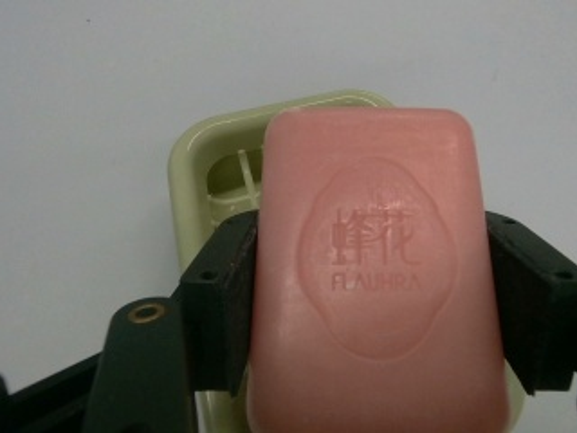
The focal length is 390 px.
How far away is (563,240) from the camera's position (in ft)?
0.480

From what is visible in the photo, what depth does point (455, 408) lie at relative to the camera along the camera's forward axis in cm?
6.4

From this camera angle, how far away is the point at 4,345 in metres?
0.143

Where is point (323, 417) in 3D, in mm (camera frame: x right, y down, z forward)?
(6, 34, 66)

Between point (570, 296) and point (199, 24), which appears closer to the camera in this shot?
point (570, 296)

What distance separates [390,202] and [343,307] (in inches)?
0.85

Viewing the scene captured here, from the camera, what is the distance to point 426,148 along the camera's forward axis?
0.077 metres

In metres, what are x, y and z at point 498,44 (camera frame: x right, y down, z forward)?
(0.111, -0.091, 0.196)

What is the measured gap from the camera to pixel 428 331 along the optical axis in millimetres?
67

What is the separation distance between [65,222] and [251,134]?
0.083m

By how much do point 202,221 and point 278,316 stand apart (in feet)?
0.213

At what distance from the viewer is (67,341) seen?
142 mm

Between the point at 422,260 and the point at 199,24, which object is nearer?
the point at 422,260

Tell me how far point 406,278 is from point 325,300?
1.5 centimetres

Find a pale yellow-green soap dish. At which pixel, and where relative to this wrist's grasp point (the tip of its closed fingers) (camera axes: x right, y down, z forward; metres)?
(211, 150), offset (-0.047, -0.031, 0.030)

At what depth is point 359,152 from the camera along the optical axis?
7.8 centimetres

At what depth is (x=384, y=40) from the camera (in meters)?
0.200

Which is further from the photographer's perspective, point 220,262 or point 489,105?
point 489,105
